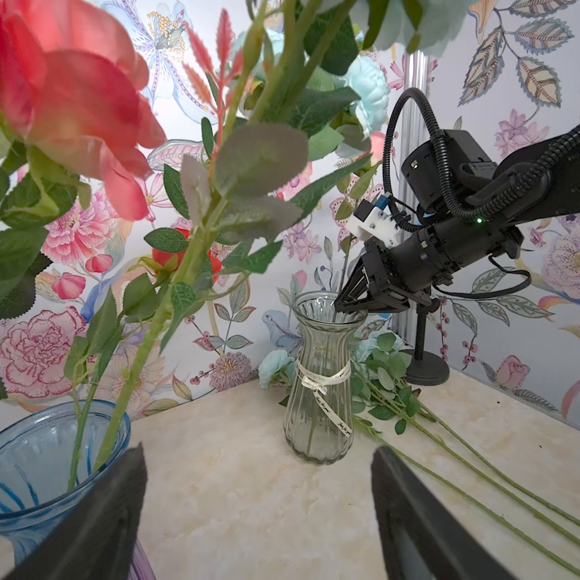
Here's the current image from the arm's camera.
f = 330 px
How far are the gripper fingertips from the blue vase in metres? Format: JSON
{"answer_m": 0.217}
